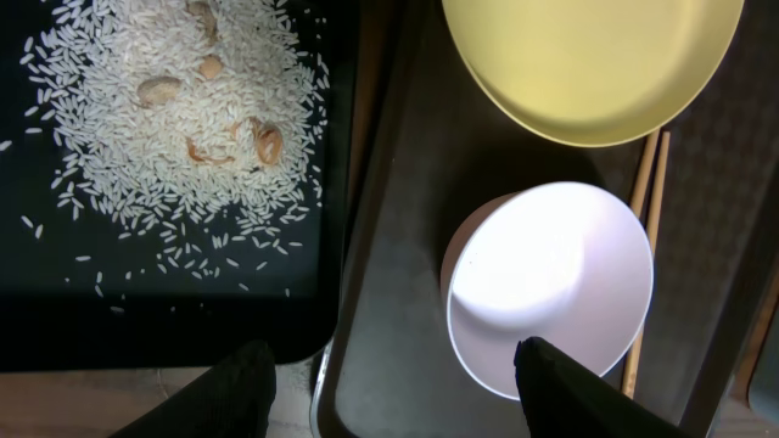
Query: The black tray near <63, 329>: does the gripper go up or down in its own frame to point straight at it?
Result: It's down.
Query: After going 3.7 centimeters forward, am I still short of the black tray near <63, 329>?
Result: Yes.
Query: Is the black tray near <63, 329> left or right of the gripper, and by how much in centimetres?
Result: Just about 16.1 centimeters to the left.
